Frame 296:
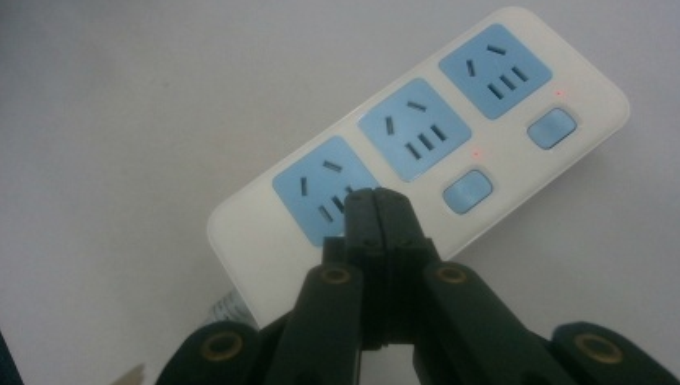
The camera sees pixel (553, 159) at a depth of 13 centimetres.
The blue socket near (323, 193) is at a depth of 14 centimetres.
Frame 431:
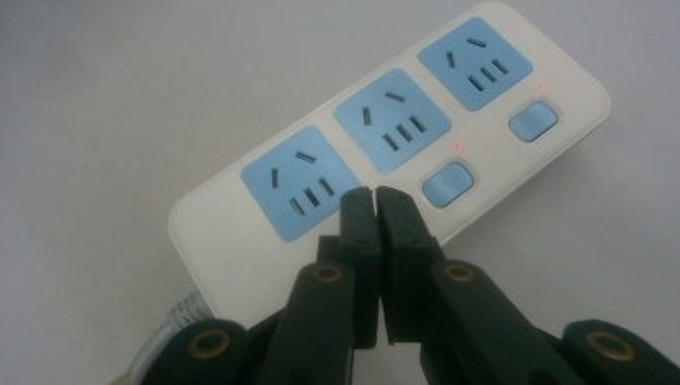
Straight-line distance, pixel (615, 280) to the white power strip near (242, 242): 15 centimetres.
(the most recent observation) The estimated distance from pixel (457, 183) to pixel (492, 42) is 6 centimetres.
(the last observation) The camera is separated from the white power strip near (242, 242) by 12 centimetres.
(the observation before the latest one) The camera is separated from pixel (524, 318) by 15 centimetres.
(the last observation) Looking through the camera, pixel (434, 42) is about 14 centimetres away.
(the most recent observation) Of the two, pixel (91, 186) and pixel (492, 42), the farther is pixel (91, 186).
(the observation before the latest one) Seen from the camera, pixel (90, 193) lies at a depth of 18 centimetres.
